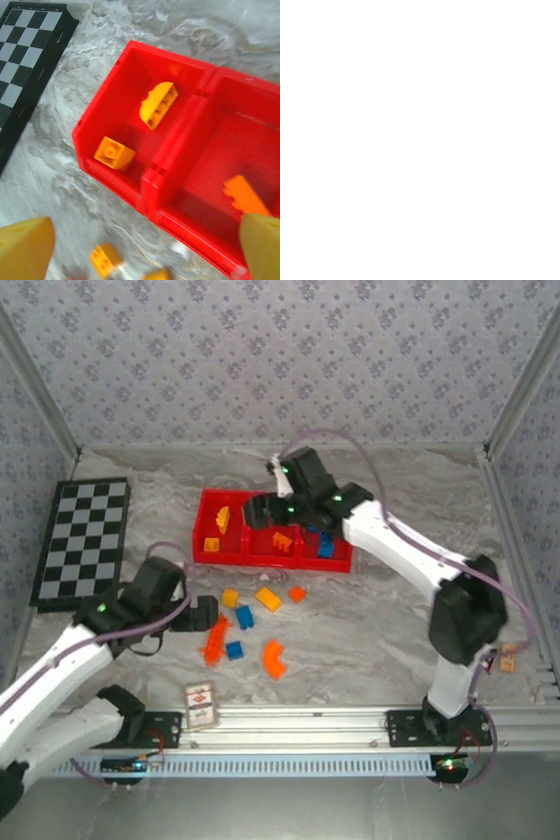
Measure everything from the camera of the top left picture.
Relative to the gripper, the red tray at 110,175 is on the left.
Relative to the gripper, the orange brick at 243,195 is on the right.
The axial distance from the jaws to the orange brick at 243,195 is 11 cm.
